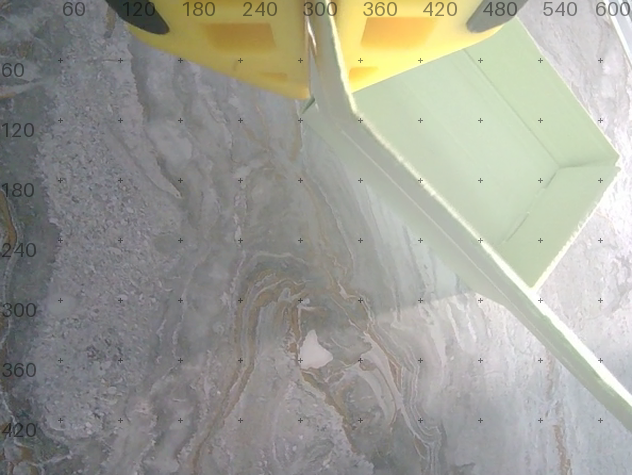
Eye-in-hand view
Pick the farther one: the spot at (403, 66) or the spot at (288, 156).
The spot at (288, 156).

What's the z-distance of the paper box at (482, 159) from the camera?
Approximately 242 mm.

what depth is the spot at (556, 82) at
Approximately 215 mm.

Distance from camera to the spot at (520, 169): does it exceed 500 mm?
No.

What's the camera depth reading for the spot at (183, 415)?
Approximately 213 mm.

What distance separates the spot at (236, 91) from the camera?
Approximately 211 mm.

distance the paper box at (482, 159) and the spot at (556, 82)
Approximately 54 mm.

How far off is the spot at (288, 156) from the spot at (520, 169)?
Approximately 141 mm.

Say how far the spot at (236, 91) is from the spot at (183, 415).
Approximately 168 mm.

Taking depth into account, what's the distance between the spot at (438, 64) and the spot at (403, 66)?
Approximately 178 mm.

